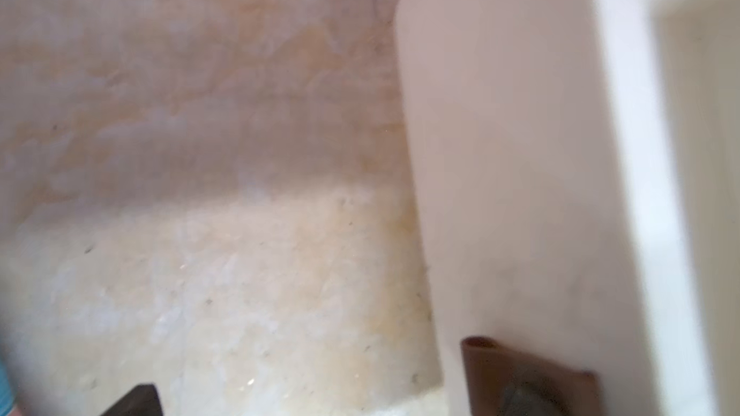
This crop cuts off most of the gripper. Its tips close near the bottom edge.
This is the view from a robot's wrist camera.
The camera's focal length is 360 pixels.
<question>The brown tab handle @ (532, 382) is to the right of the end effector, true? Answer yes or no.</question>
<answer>yes</answer>
